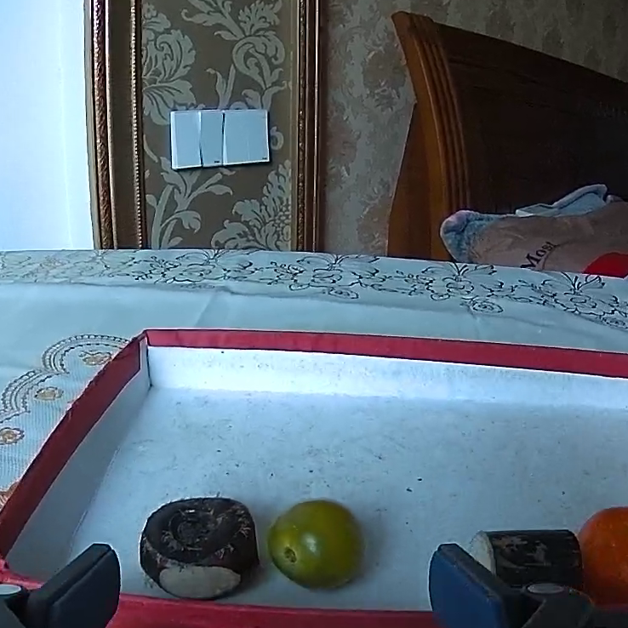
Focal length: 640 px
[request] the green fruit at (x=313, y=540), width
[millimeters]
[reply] I'd say 33 mm.
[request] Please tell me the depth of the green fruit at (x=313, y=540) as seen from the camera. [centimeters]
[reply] 21.2 cm or so.
